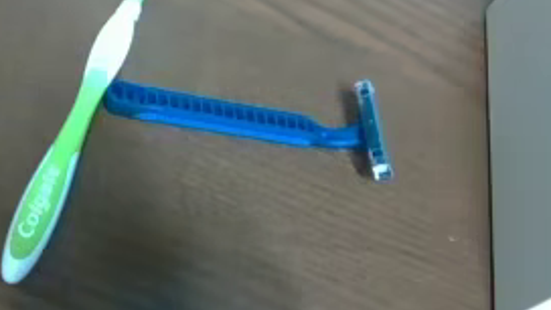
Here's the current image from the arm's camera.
> How far back from the lens is the point at (235, 268)?
[A] 9.1in
[B] 23.0in
[C] 36.6in
[D] 14.5in
A
> Measure how much further back the point at (373, 9) is relative to the point at (148, 231).
[A] 2.9in
[B] 4.6in
[C] 1.2in
[D] 1.9in
B
> What is the depth value of the point at (7, 69)?
[A] 13.2in
[B] 6.4in
[C] 9.2in
C
